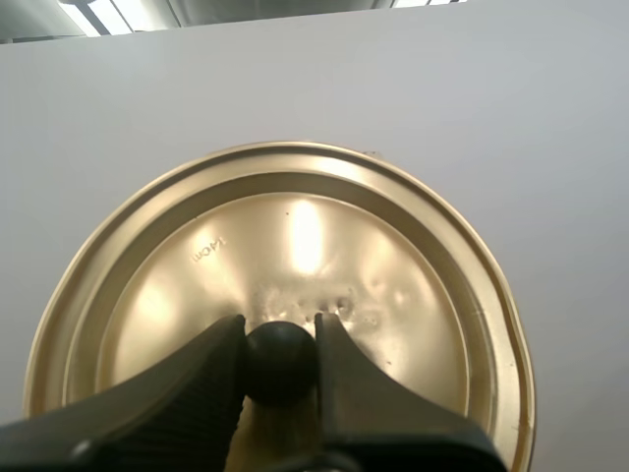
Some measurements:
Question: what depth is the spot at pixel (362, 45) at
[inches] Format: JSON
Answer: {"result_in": 17.3}

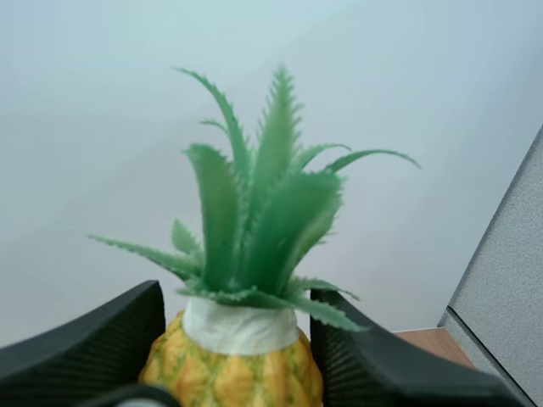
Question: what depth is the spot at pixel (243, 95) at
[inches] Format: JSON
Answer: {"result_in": 11.6}

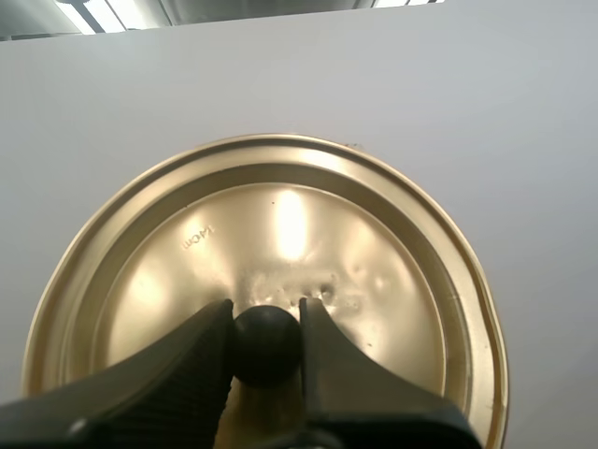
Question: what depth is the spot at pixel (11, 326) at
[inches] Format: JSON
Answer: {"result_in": 15.1}

